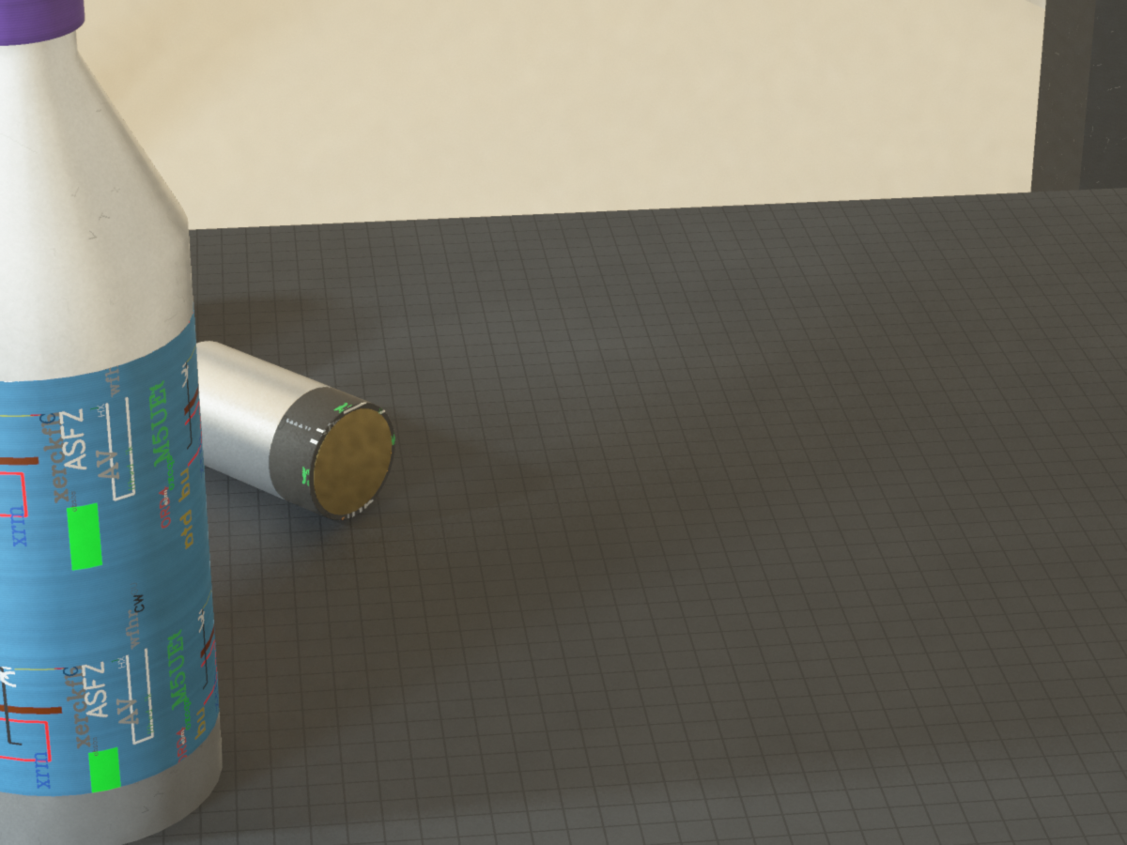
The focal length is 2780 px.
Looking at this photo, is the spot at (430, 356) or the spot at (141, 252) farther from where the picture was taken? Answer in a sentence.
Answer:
Comparing how far the spot at (430, 356) and the spot at (141, 252) are from the camera, the farther is the spot at (430, 356).
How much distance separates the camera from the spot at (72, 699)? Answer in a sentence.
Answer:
The spot at (72, 699) lies at roughly 0.59 m from the camera.
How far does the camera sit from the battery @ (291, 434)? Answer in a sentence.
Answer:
Looking through the camera, the battery @ (291, 434) is about 0.73 m away.
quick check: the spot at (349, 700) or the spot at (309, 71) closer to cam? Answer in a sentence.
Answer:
Of the spot at (349, 700) and the spot at (309, 71), the lower depth value goes to the spot at (349, 700).
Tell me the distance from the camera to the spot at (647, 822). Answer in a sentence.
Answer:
Seen from the camera, the spot at (647, 822) lies at a depth of 0.62 m.
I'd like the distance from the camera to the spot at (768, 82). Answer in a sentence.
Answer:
Looking through the camera, the spot at (768, 82) is about 3.39 m away.
